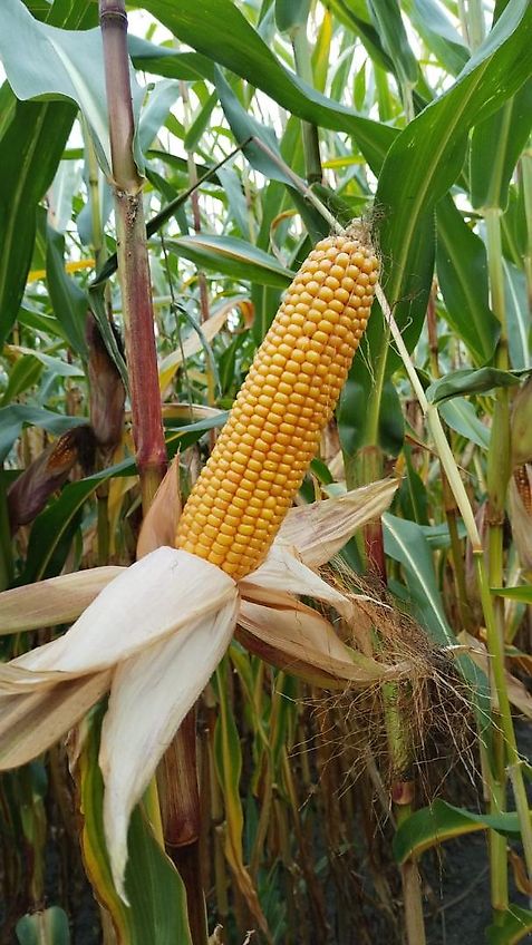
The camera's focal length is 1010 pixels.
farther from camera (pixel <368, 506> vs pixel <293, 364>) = Pixel <368, 506>.
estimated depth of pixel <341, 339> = 0.579 m.
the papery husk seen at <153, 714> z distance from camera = 0.521 m.
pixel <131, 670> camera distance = 0.535 m.
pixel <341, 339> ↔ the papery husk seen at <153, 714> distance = 0.233 m.
